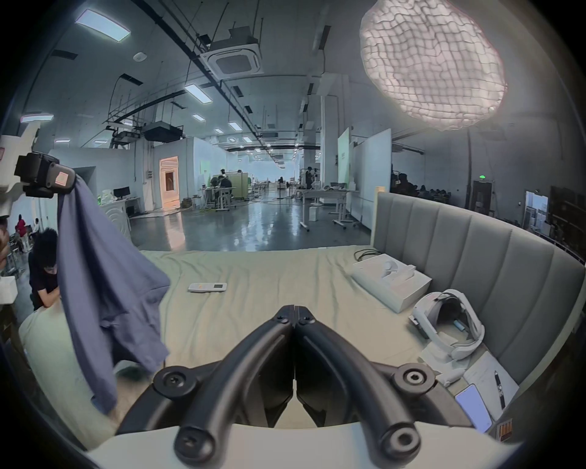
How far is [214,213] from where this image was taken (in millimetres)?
4919

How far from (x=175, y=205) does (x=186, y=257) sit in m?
6.983

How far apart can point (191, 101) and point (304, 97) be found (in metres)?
4.340

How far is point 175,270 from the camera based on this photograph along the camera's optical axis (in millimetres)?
755

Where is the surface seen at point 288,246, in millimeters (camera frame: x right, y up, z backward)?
(-65, -170, -2447)

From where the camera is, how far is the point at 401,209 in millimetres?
737

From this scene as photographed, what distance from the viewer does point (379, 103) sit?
16.260 feet

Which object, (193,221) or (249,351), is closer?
(249,351)

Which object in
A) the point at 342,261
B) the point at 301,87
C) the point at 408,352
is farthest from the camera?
the point at 301,87

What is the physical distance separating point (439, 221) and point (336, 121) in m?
6.131

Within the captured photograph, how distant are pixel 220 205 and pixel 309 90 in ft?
17.359

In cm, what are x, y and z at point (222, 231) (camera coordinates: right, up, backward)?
(-139.3, 5.7, -324.6)

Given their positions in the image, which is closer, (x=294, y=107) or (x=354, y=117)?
(x=354, y=117)

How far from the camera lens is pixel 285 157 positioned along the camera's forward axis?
6.641m

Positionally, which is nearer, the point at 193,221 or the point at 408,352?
the point at 408,352

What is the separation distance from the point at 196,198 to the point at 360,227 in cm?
579.3

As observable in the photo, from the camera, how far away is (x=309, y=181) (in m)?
6.446

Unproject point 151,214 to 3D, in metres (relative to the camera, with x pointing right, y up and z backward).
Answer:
(-5.354, 0.768, -5.155)

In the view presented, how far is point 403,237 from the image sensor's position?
28.82 inches

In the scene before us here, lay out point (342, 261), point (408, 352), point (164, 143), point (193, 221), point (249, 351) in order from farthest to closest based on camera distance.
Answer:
point (164, 143) > point (193, 221) > point (342, 261) > point (408, 352) > point (249, 351)

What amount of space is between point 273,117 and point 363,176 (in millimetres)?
5466

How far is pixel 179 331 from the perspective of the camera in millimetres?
401

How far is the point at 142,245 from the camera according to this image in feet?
7.982
